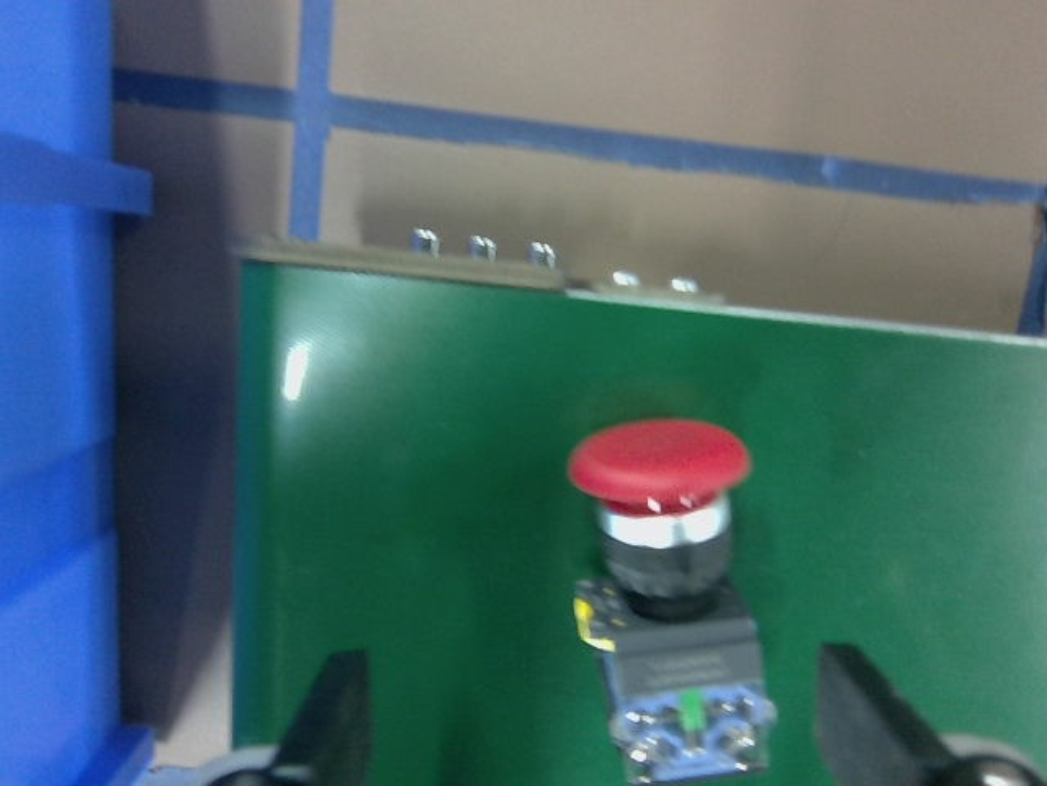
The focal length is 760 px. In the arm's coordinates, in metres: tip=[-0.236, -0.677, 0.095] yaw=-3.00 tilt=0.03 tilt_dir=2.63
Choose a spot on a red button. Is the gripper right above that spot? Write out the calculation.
Red button: at (671, 462)
Where the gripper would land: (575, 605)
Offset right in the image ≈ 0.023 m
Offset up in the image ≈ 0.038 m
Image right, in the arm's axes = (cos(yaw), sin(yaw)) = (cos(-3.00), sin(-3.00)) = (-0.990, -0.141)
Image up, in the arm's axes = (-sin(yaw), cos(yaw)) = (0.141, -0.990)
Move = offset right * image right + offset up * image up = 0.023 * (-0.990, -0.141) + 0.038 * (0.141, -0.990) = (-0.017, -0.041) m
Target = tip + move = (-0.236, -0.677) + (-0.017, -0.041) = (-0.253, -0.718) m
Distance to move = sqrt((-0.017)^2 + (-0.041)^2) = 0.044 m
Lined up (within 0.02 m)? 0.044 >= 0.02, so no
